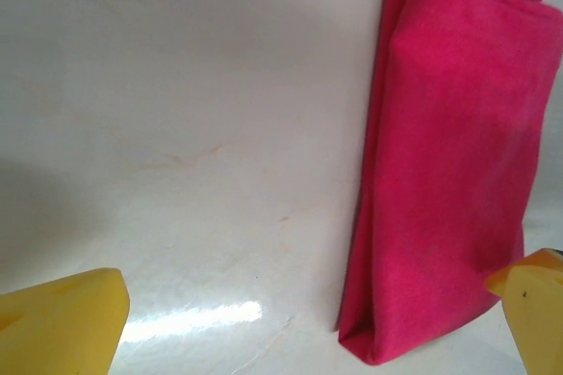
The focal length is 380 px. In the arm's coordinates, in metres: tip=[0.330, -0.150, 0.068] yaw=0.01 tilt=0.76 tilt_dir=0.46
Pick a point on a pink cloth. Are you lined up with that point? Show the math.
Pink cloth: pixel (472, 44)
Going straight down, the gripper lands at: (221, 231)
Gap right in the picture: about 0.117 m
Gap up in the picture: about 0.068 m
Picture right, in the arm's axes = (cos(yaw), sin(yaw)) = (cos(0.01), sin(0.01)) = (1.000, 0.010)
Picture up, in the arm's axes = (-sin(yaw), cos(yaw)) = (-0.010, 1.000)
Move = gap right * picture right + gap up * picture up = 0.117 * (1.000, 0.010) + 0.068 * (-0.010, 1.000) = (0.116, 0.069) m
Goal = tip + move = (0.330, -0.150) + (0.116, 0.069) = (0.446, -0.081) m
Distance to move = sqrt(0.116^2 + 0.069^2) = 0.135 m
Lined up (within 0.02 m)? 0.135 >= 0.02, so no
